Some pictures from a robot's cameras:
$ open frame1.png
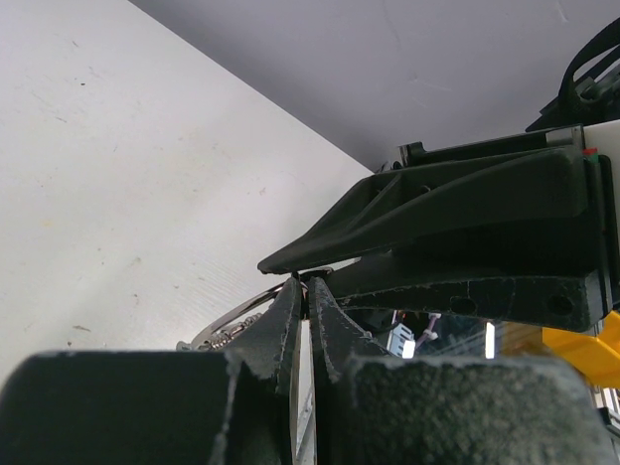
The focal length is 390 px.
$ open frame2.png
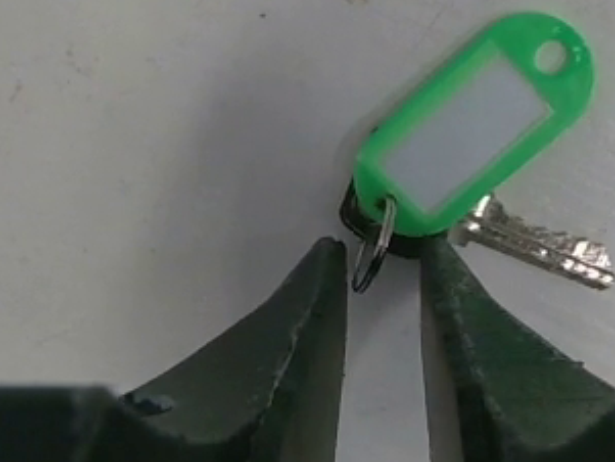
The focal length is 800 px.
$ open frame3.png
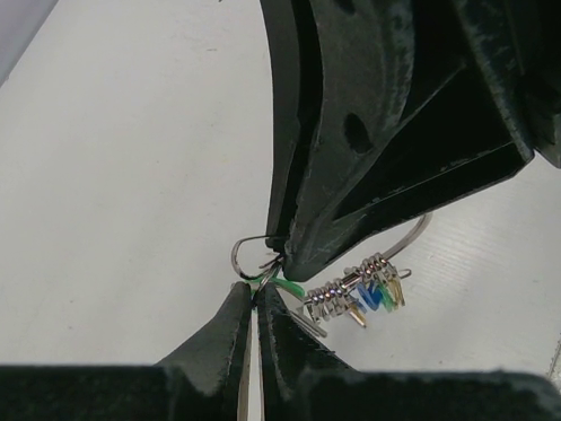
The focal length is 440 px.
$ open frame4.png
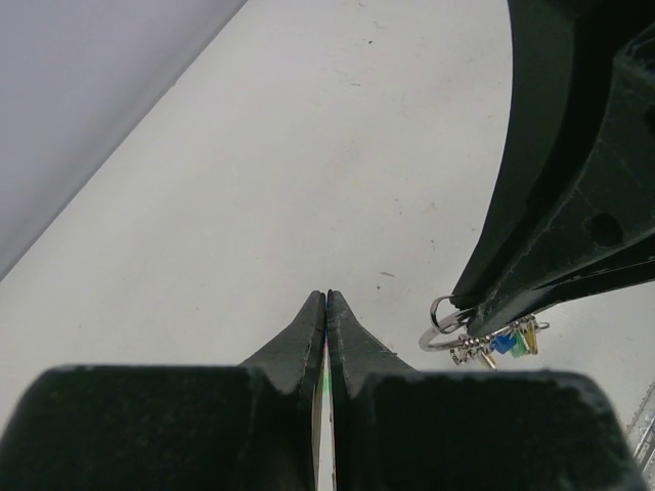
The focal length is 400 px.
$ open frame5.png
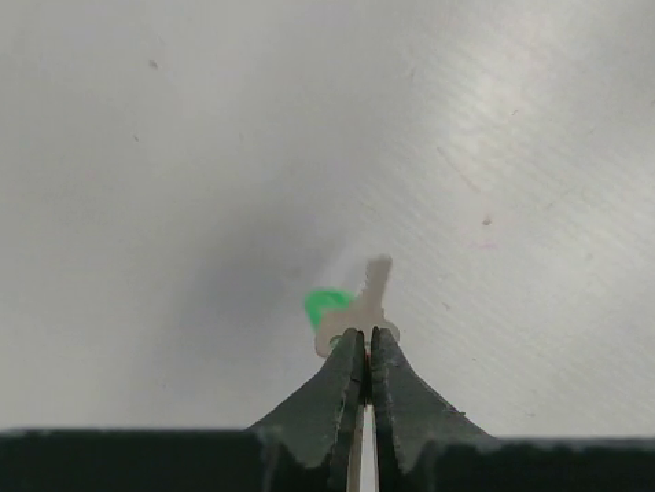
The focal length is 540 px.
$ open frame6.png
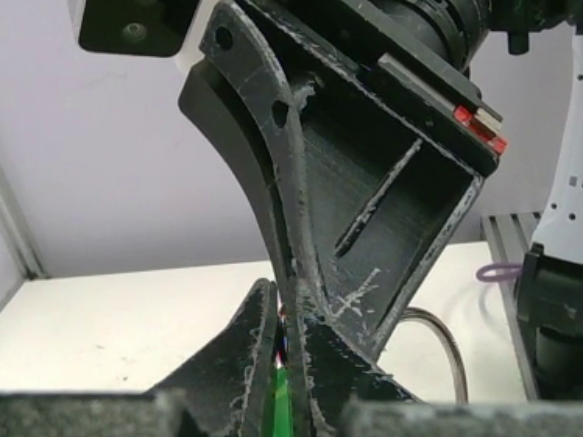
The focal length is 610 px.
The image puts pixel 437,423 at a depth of 3.4 cm.
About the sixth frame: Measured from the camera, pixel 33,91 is 86.3 cm away.
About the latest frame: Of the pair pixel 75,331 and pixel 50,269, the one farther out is pixel 50,269.
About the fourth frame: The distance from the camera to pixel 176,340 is 45.3 cm.
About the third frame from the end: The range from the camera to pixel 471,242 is 40.0 cm.
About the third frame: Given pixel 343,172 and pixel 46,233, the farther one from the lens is pixel 46,233.
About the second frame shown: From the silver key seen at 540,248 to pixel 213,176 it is 6.2 cm.
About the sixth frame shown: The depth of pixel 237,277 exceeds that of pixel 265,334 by 75.1 cm.
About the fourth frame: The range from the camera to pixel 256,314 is 43.7 cm.
